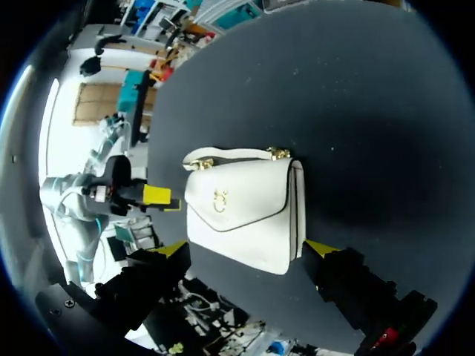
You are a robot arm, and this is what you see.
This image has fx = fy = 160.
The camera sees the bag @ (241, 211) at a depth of 18.5 cm.
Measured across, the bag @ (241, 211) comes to 13.5 cm.
